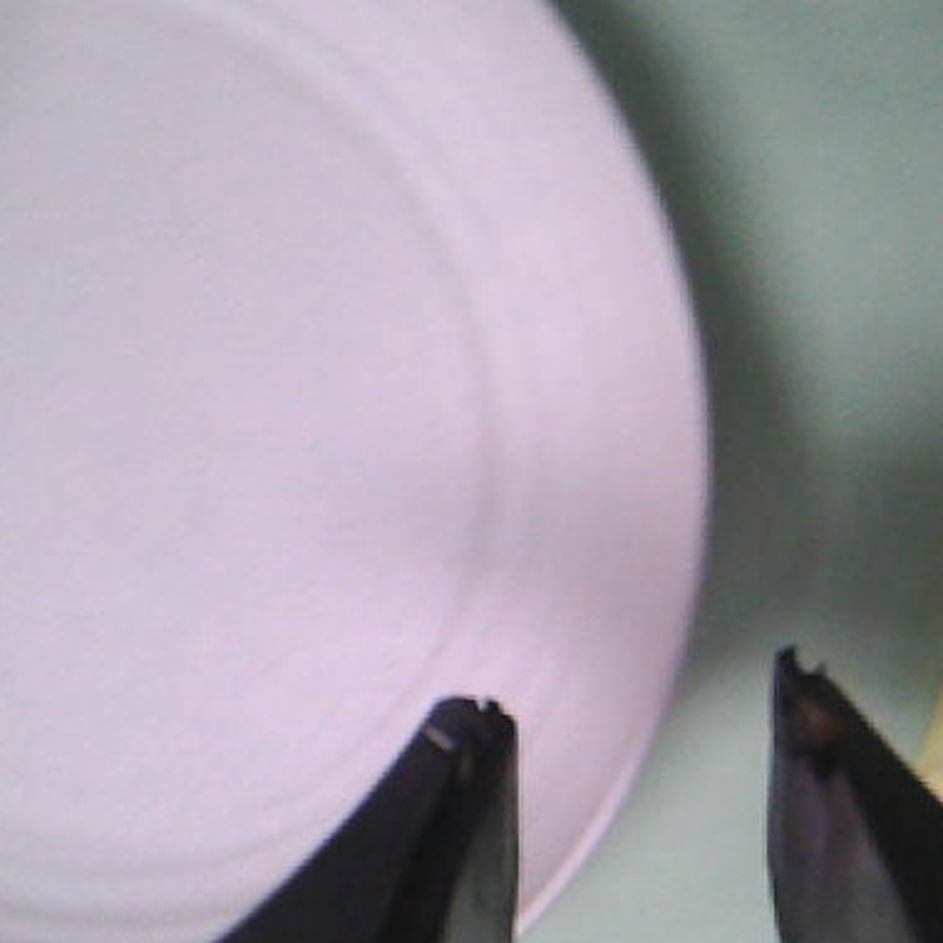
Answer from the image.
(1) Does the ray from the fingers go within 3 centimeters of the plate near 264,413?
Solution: no
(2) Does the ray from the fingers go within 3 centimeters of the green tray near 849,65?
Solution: no
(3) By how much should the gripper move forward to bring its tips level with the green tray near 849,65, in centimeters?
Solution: ~11.6 centimeters
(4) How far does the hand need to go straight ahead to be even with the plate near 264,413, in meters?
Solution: ~0.107 meters
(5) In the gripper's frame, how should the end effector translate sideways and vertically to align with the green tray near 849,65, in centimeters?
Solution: right 3.6 centimeters, up 5.9 centimeters
